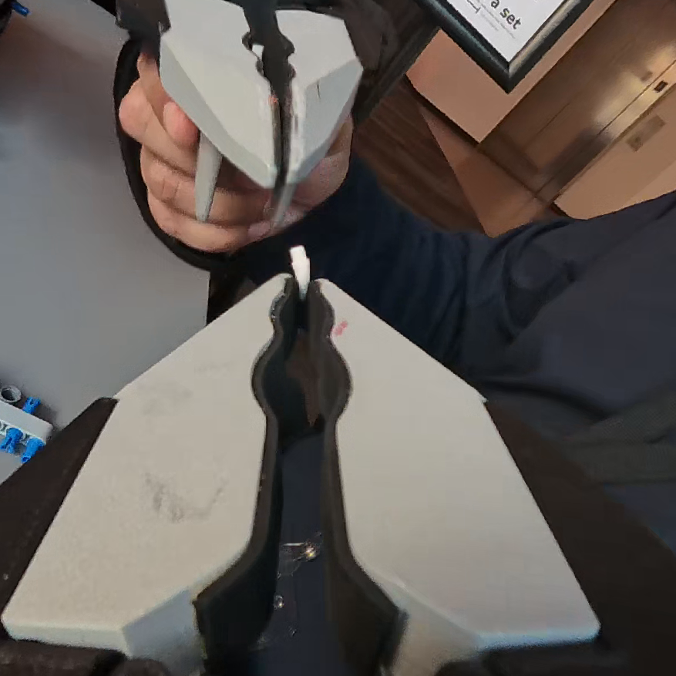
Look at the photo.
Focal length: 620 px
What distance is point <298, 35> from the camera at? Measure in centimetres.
19.7cm

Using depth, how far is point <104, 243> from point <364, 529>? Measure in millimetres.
296mm

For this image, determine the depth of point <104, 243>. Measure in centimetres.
33.0cm

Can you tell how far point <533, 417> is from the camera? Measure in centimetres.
31.3cm

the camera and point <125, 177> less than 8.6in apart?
no

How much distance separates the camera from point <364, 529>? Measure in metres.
0.075m

